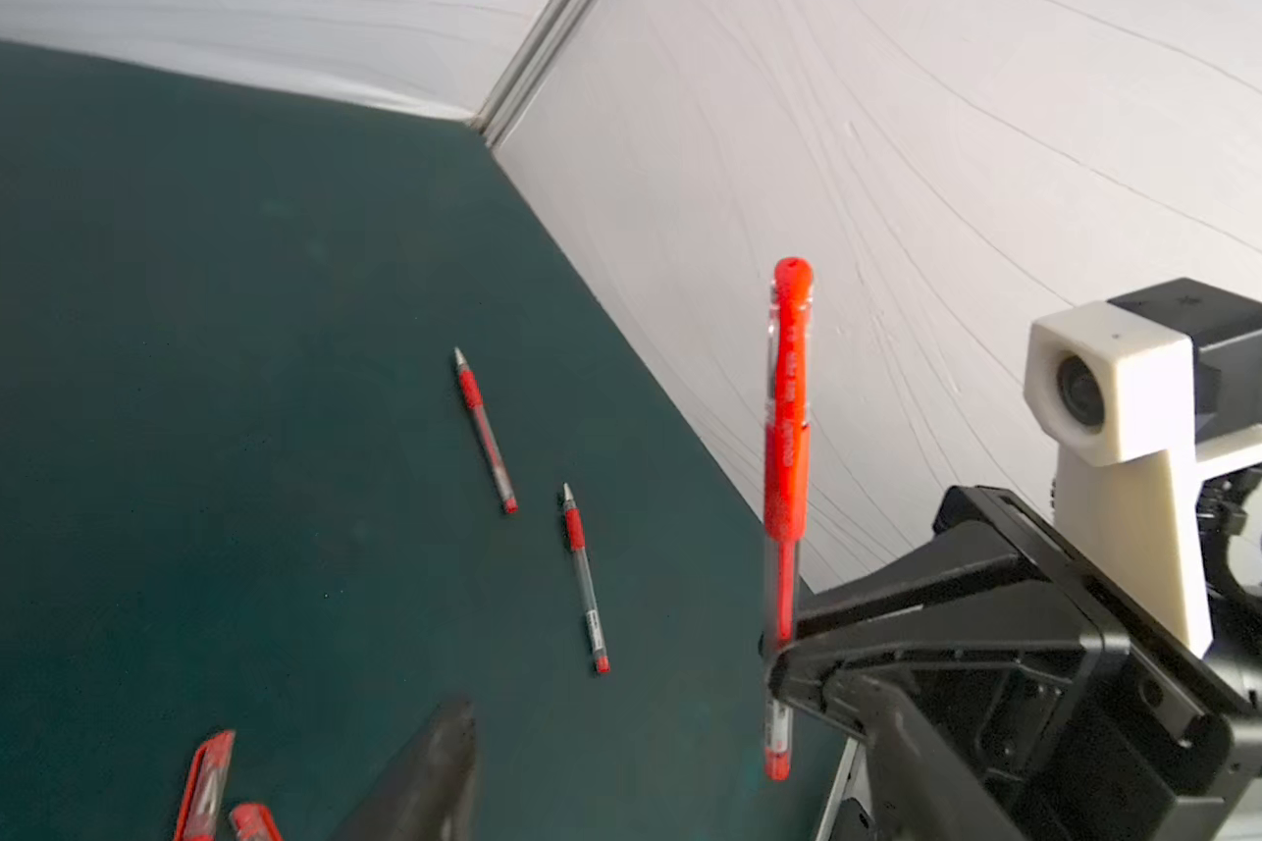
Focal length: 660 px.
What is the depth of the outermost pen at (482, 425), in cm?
50.0
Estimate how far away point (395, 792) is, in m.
0.075
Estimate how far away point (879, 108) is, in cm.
61.2
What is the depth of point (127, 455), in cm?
31.9
